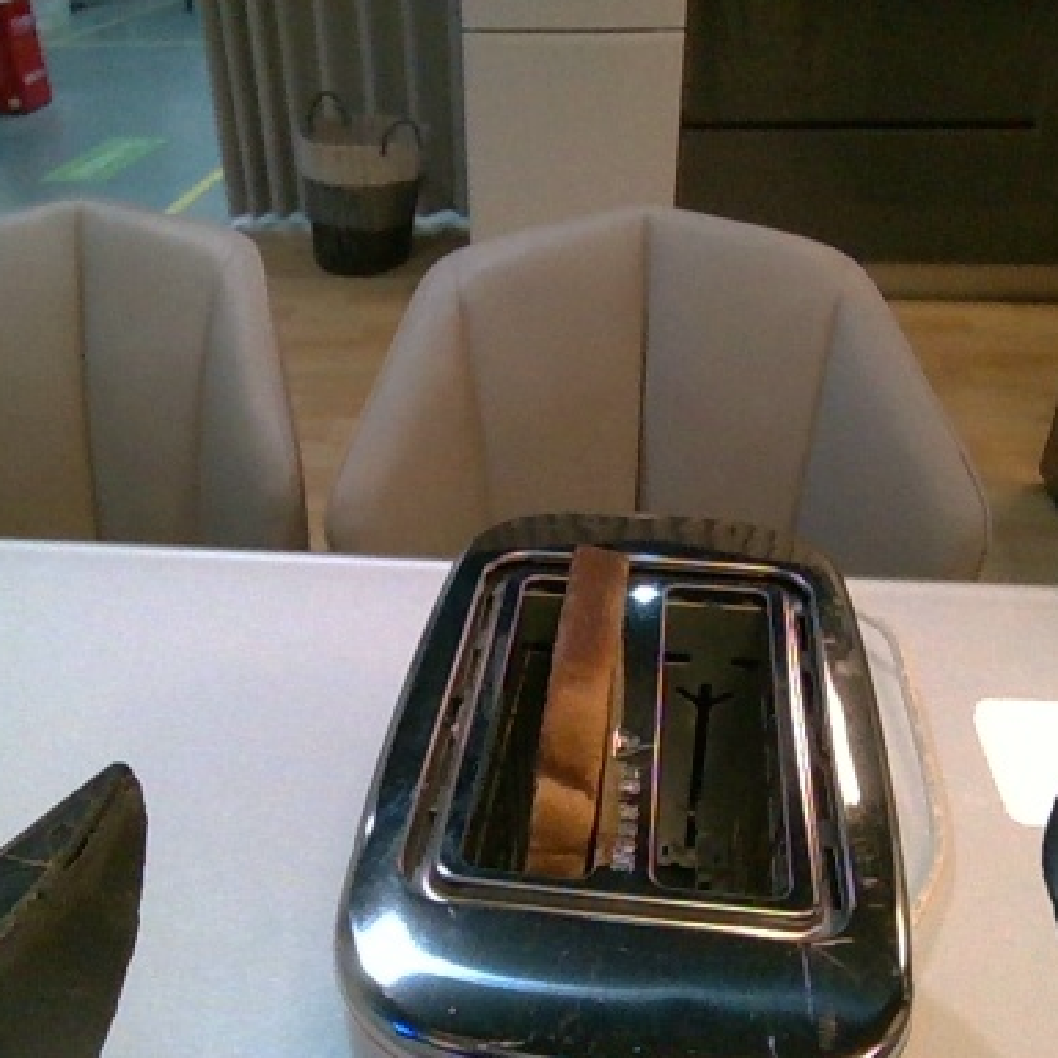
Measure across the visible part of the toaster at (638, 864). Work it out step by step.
Physical span ≈ 15.1 cm
Endpoints: (350, 864), (899, 864)
Span in the image = 899 − 350 = 549 px
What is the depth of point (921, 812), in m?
0.55
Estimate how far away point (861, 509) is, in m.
0.84
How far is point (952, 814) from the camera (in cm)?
57.1
